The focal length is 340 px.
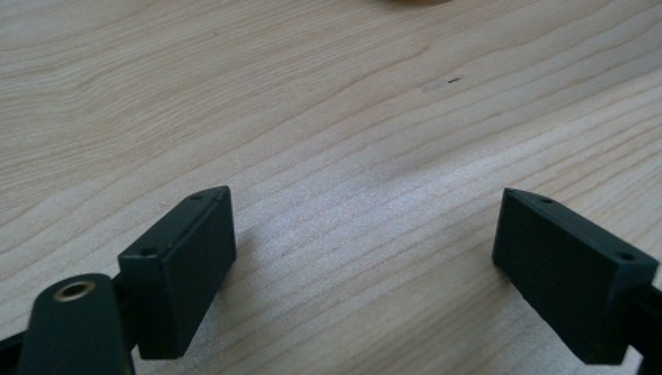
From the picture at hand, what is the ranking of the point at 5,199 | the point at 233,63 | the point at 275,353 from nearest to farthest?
the point at 275,353 < the point at 5,199 < the point at 233,63

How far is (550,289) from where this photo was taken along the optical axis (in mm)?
70

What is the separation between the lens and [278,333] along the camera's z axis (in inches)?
3.65

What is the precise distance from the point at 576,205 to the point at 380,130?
0.229 feet

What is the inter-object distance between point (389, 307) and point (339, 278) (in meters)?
0.02

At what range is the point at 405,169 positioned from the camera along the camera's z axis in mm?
117

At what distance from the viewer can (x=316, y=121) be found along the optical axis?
0.416ft

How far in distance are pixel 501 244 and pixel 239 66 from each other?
4.61 inches

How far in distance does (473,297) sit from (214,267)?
0.07 metres

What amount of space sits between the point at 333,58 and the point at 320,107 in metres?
0.03

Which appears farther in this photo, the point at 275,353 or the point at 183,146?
the point at 183,146

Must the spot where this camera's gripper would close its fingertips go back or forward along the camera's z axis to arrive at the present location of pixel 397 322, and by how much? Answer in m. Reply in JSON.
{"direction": "back", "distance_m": 0.020}

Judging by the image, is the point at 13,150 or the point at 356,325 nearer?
the point at 356,325

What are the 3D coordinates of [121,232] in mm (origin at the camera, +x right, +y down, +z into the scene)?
(-66, 14, 106)

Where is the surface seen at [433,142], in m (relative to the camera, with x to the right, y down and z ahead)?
(0.037, -0.016, 0.122)

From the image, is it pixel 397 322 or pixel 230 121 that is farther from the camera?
pixel 230 121

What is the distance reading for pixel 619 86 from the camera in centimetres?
13.5

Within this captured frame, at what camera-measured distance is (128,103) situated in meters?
0.13

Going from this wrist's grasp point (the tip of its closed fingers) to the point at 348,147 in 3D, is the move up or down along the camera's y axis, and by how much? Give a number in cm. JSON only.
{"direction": "up", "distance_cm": 2.2}

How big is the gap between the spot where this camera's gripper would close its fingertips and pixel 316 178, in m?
0.02

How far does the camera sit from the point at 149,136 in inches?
4.85

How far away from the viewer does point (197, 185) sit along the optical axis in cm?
11.4

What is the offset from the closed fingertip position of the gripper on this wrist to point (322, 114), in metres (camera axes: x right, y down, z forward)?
(-0.013, -0.035, 0.015)

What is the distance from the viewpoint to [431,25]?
15.2 centimetres

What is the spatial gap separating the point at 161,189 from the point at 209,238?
0.161ft

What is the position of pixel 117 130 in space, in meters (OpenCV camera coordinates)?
(-0.079, -0.021, 0.124)

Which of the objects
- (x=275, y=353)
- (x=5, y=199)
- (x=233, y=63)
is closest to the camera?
(x=275, y=353)
